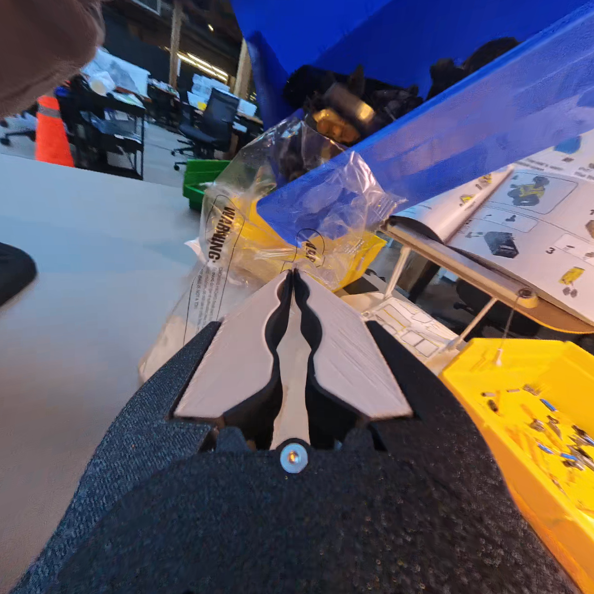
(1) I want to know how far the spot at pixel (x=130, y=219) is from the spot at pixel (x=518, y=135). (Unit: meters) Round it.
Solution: 0.53 m.
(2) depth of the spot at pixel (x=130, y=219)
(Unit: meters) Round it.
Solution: 0.45 m.
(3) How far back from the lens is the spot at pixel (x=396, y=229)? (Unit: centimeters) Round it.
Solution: 38 cm.
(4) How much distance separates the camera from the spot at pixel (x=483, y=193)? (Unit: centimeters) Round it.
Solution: 33 cm.
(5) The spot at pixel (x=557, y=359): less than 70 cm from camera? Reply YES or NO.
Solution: YES.
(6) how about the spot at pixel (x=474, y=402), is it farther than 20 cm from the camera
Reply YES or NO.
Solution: YES.
